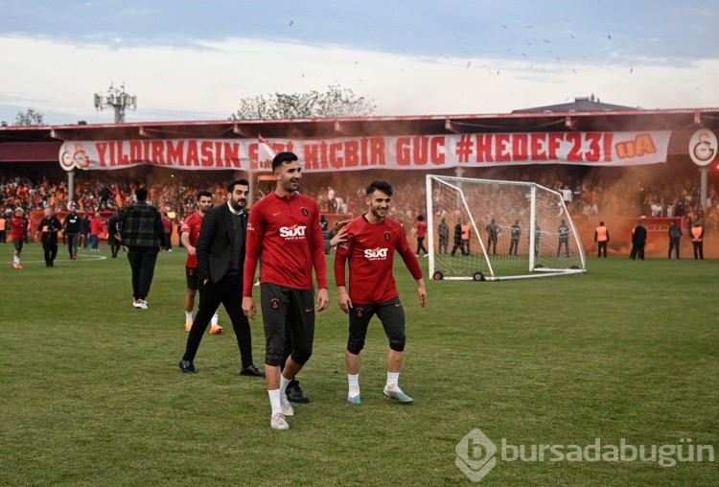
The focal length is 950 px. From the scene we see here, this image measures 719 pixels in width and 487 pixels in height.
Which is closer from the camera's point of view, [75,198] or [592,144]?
[592,144]

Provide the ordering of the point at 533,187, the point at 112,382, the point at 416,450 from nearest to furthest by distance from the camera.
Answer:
the point at 416,450
the point at 112,382
the point at 533,187

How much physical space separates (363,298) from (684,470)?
3.06m

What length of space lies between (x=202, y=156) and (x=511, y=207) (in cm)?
1644

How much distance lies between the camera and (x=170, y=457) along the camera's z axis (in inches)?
235

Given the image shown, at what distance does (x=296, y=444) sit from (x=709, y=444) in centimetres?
278

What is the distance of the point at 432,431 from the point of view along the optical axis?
6777 mm

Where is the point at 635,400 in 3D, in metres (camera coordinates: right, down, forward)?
(2.31, 1.32, 7.97)

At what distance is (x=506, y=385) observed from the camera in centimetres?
866

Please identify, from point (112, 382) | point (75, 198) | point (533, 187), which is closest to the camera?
point (112, 382)

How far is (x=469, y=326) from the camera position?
44.5 ft

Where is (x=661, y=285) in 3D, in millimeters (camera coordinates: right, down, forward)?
(6983, 963, 21906)

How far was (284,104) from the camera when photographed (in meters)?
75.7

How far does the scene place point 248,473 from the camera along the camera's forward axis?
18.5 ft

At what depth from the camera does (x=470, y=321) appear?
14211 mm

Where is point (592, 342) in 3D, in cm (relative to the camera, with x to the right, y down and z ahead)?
(289, 123, 1173)

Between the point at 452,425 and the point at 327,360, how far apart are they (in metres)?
3.42

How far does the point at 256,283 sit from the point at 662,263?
1755cm

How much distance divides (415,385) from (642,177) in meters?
36.0

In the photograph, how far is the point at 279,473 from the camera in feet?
18.5

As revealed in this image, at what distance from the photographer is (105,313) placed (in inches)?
588

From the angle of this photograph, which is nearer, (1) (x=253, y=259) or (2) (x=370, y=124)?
(1) (x=253, y=259)

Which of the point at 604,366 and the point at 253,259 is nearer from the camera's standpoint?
the point at 253,259
